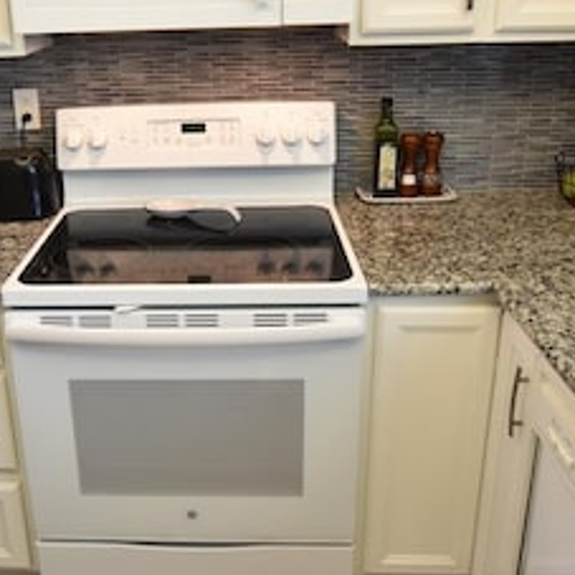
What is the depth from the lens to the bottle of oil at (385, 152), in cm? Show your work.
Edges: (387, 96), (385, 197)
True size parallel to the image plane: about 28.2 cm
Size in the image = sqrt((387 - 385)^2 + (197 - 96)^2) = 101 px
Focal length: about 710 px
Depth = focal length * true size / size in the image = 710 * 28.2 / 101 = 198.2 cm
